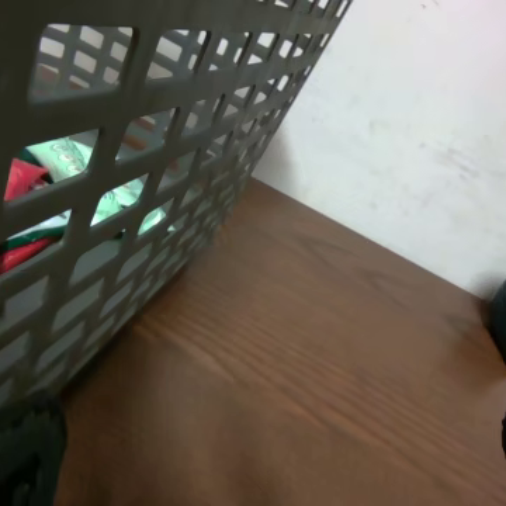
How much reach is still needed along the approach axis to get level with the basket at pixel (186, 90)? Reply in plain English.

72mm from the fingertips.

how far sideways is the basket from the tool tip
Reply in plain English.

28mm to the left, approximately.

